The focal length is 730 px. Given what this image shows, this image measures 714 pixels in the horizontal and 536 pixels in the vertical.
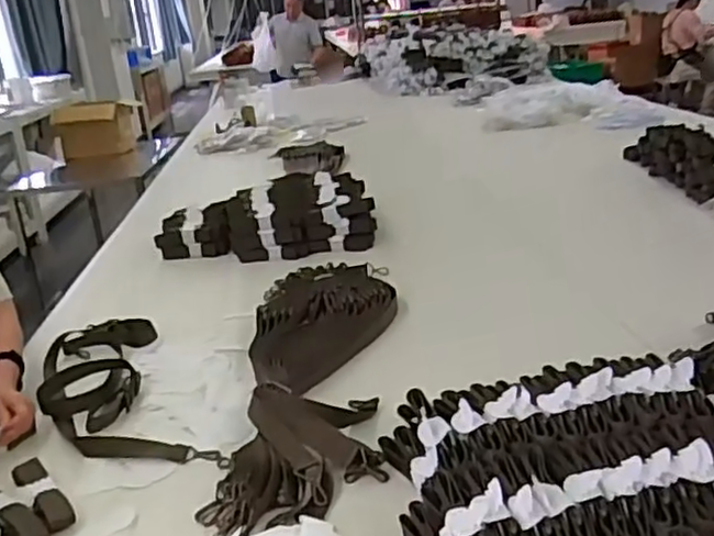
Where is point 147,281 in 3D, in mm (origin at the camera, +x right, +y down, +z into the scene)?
(-542, 36, 1899)

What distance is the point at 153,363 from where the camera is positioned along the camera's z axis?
1.466m

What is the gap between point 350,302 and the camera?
64.00 inches

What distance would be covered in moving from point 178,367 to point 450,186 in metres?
1.548

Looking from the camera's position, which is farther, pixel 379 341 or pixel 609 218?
pixel 609 218

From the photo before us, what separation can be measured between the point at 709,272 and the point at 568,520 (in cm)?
98.3

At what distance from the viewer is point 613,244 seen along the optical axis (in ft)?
6.309

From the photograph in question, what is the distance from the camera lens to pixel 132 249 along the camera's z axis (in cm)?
216.2

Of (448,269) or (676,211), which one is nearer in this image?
(448,269)

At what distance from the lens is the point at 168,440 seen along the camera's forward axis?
47.52 inches

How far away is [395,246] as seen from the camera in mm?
2178

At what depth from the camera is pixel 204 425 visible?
1242 millimetres

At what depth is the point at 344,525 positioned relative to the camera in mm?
956

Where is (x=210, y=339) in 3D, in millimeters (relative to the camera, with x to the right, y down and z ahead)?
(-312, 153, 1561)

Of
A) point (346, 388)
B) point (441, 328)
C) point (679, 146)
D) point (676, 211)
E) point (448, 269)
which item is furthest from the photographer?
point (679, 146)

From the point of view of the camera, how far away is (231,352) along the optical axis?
1.470m

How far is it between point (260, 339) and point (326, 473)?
47.7cm

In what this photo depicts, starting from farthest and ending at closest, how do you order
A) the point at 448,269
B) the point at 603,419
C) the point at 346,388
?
the point at 448,269
the point at 346,388
the point at 603,419

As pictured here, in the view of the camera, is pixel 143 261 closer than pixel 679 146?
Yes

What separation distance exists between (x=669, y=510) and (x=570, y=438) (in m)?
0.172

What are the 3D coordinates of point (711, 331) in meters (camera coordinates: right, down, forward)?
(0.567, 0.101, 1.173)

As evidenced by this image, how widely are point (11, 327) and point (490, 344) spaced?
0.926m

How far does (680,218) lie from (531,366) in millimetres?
1044
